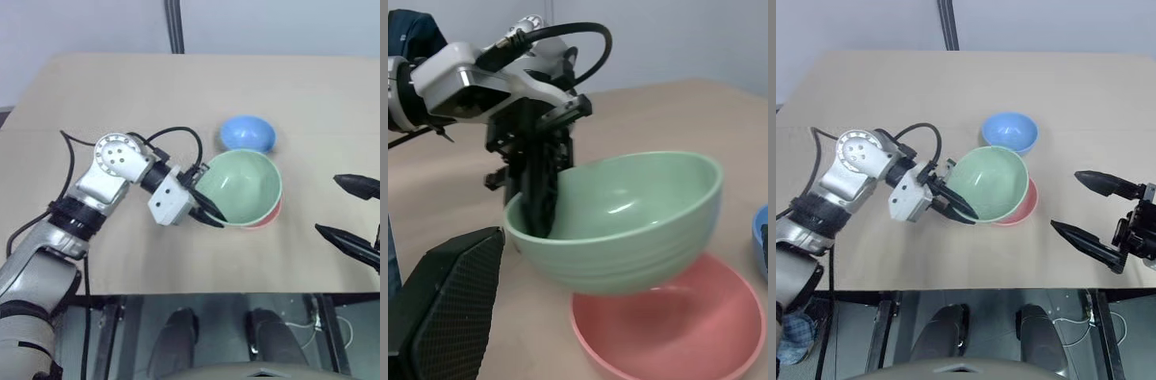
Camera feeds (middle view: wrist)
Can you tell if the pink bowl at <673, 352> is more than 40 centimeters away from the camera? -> no
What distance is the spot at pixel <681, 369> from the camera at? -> approximately 26 centimeters
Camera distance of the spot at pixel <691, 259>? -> approximately 21 centimeters
